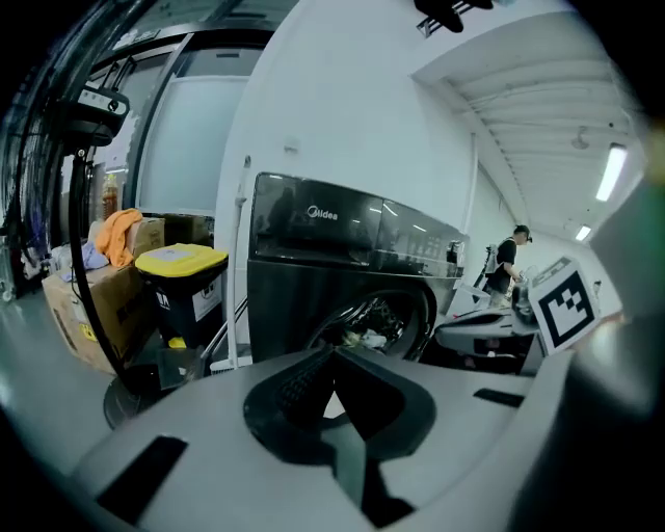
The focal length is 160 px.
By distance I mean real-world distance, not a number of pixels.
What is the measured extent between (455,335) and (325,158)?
3.509 feet

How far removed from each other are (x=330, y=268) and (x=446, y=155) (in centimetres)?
181.7

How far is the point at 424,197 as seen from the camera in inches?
47.55

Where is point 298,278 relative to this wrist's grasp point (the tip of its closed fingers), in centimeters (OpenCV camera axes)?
(-6.1, -3.6, 13.7)

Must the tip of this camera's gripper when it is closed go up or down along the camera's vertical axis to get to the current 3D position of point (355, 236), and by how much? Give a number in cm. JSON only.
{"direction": "up", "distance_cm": 10.5}

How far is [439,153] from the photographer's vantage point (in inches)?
43.90

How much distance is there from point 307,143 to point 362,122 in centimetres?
44.2

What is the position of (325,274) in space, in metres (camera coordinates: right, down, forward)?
(-0.010, 0.012, 0.255)

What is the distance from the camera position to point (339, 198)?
230 mm

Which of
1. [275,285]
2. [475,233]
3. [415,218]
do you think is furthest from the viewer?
[475,233]

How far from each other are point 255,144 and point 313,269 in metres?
0.95

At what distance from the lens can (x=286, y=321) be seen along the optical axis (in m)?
0.27

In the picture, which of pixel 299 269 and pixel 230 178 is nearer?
pixel 299 269

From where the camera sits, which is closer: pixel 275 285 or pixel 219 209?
pixel 275 285

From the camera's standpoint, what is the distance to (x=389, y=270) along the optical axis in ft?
0.95

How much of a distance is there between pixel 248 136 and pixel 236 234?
0.72 meters

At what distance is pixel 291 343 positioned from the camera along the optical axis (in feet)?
0.96

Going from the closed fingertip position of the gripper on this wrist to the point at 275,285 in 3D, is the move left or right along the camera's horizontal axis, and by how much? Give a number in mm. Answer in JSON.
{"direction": "left", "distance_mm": 97}

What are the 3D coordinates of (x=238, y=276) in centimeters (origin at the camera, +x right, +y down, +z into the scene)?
(-48.7, 4.8, 75.1)

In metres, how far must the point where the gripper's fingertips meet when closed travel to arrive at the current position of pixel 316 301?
0.16

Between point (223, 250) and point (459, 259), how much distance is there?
43.44 inches

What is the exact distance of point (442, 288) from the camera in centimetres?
38.1

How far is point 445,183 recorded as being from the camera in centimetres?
124.3

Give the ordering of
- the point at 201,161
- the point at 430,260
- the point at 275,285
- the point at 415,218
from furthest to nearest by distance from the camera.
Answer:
the point at 201,161, the point at 430,260, the point at 415,218, the point at 275,285

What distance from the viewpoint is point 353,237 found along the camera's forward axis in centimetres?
25.1

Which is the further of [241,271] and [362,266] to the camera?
[241,271]

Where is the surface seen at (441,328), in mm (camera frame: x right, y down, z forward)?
(146, 82, 178)
